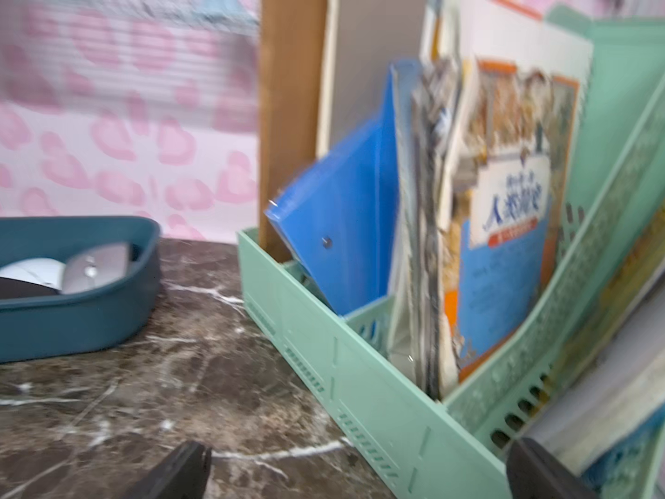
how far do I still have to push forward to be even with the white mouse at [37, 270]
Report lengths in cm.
Approximately 22.5 centimeters.
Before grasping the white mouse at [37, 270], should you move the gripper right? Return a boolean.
False
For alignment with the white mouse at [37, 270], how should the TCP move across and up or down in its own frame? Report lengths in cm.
Left 32.5 centimeters, down 4.7 centimeters.
